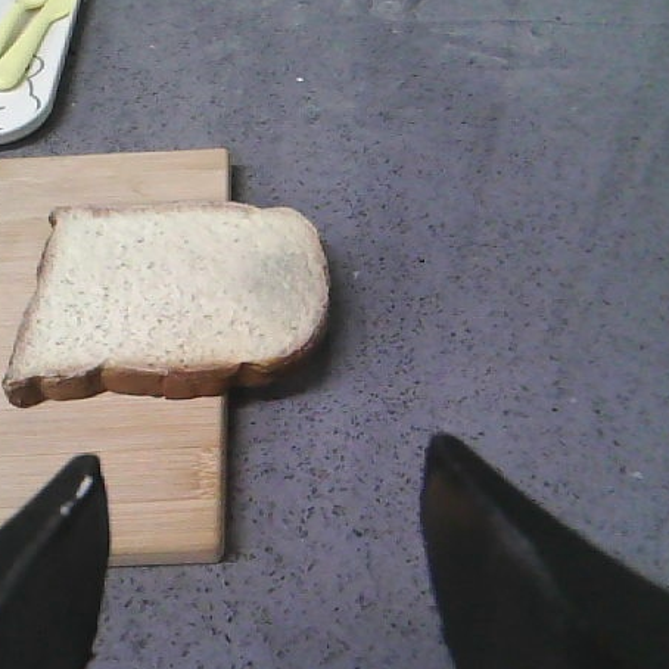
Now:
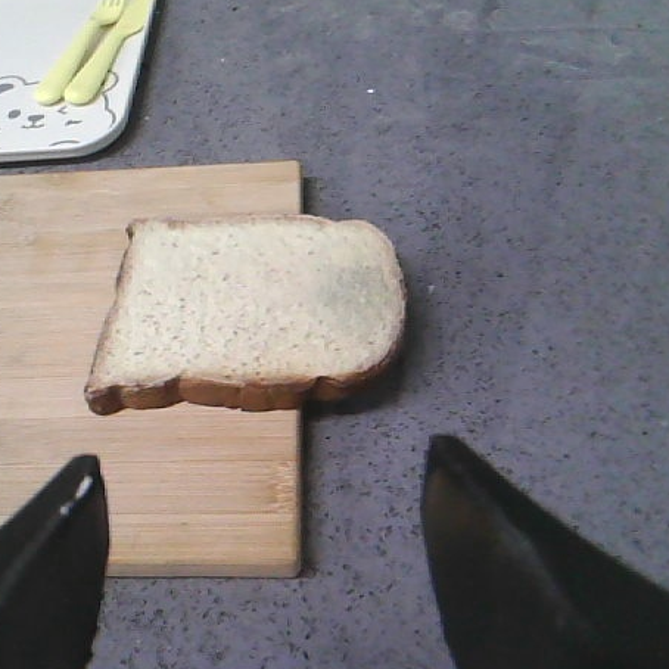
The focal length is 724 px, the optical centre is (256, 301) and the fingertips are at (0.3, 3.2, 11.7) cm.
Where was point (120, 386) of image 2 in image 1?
[40, 377]
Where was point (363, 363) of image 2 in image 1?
[286, 348]
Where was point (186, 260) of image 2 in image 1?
[110, 248]
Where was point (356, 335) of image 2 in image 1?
[280, 320]
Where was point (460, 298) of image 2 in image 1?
[383, 283]
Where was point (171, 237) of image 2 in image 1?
[95, 226]
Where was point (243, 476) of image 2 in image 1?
[167, 464]
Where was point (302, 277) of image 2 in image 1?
[228, 264]
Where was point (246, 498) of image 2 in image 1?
[169, 486]
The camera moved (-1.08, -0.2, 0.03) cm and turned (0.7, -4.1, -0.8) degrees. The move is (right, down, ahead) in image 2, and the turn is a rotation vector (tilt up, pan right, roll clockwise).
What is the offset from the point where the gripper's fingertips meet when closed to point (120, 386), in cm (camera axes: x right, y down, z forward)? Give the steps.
Same point in image 1: (40, 377)
Lens distortion: small
Corrected for the turn = (40, 377) rotated by (-0.7, 4.1, 0.8) degrees = (94, 382)
Parallax in x = 94 − 120 = -26 px
Pixels from centre = 94 − 256 = -162 px
Depth = (focal length × move right − pixels from centre × move ahead) / parallax = (724 × (-1.08) − (-162) × 0.03) / (-26) = (-781.92 − (-4.86)) / (-26) = -777.06 / (-26) = 29.9 cm
Right of the camera = (x − centre x) × depth / focal length = (120 − 256) × 29.9 / 724 = -5.6 cm
Down from the camera = (y − centre y) × depth / focal length = (386 − 301) × 29.9 / 724 = 3.5 cm
From the fingertips = (right, down, depth) − fingertips = (-5.6, 3.5, 29.9) − (0.3, 3.2, 11.7) = (-5.9, 0.3, 18.2) cm
Between the fingers? no
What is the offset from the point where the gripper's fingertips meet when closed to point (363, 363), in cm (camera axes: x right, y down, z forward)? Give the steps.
Same point in image 1: (286, 348)
Lens distortion: small
Corrected for the turn = (286, 348) rotated by (-0.7, 4.1, 0.8) degrees = (337, 358)
Parallax in x = 337 − 363 = -26 px
Pixels from centre = 337 − 256 = 81 px
Depth = (focal length × move right − pixels from centre × move ahead) / parallax = (724 × (-1.08) − 81 × 0.03) / (-26) = (-781.92 − 2.43) / (-26) = -784.35 / (-26) = 30.2 cm
Right of the camera = (x − centre x) × depth / focal length = (363 − 256) × 30.2 / 724 = 4.5 cm
Down from the camera = (y − centre y) × depth / focal length = (363 − 301) × 30.2 / 724 = 2.6 cm
From the fingertips = (right, down, depth) − fingertips = (4.5, 2.6, 30.2) − (0.3, 3.2, 11.7) = (4.2, -0.6, 18.5) cm
Between the fingers? no
